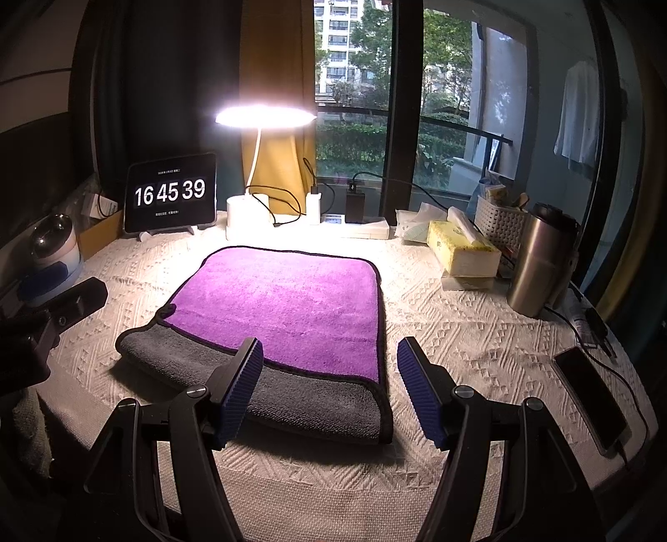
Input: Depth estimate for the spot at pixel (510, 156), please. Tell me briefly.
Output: Roughly 1721 millimetres.
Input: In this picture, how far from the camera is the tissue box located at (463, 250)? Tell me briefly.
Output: That's 352 millimetres.
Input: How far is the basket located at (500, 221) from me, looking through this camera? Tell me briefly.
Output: Around 440 millimetres.
